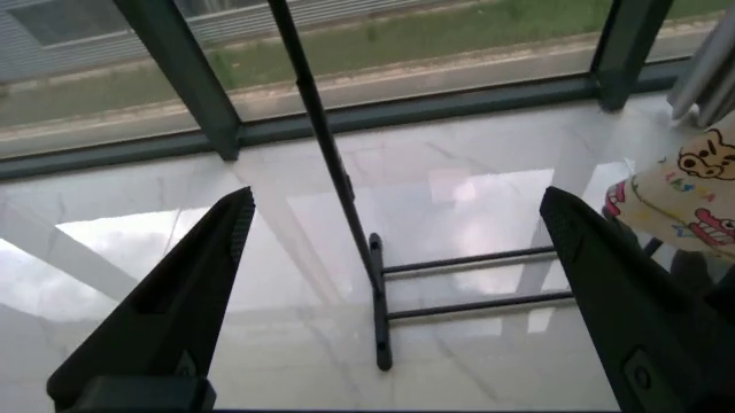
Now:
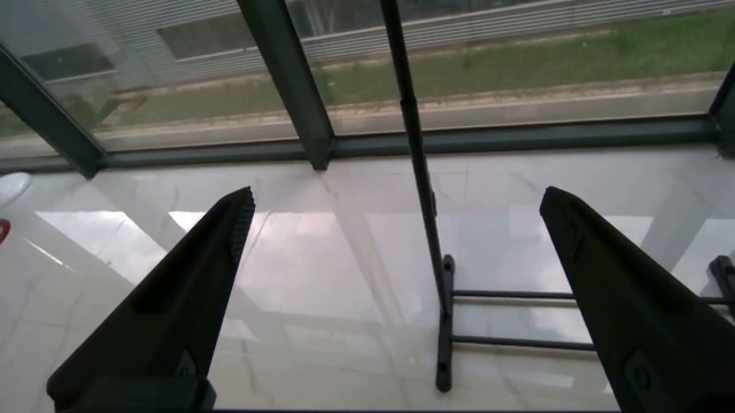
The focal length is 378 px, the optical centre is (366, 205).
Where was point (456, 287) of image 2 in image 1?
[385, 264]
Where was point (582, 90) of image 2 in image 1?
[483, 56]
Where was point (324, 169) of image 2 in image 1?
[234, 159]
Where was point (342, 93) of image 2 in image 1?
[249, 74]
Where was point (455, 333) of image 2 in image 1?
[390, 310]
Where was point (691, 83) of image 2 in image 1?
[574, 44]
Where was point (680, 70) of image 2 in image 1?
[563, 33]
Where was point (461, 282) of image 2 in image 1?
[389, 259]
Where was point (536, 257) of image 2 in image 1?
[457, 222]
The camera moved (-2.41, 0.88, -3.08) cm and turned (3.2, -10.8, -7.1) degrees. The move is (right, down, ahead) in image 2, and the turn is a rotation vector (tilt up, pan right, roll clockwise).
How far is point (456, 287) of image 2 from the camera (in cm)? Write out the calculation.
Same point in image 1: (385, 264)
Lens distortion: small
With the camera's turn undone = (385, 264) rotated by (-3.2, 10.8, 7.1) degrees = (449, 294)
Disparity in x = 449 - 456 = -7 px, too small to triangulate
Depth by eye ≈ 100.5 cm
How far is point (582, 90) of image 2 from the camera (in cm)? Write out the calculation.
Same point in image 1: (483, 56)
Lens distortion: small
With the camera's turn undone = (483, 56) rotated by (-3.2, 10.8, 7.1) degrees = (582, 89)
Disparity in y = 89 - 90 = -1 px, too small to triangulate
Depth by eye ≈ 118.4 cm
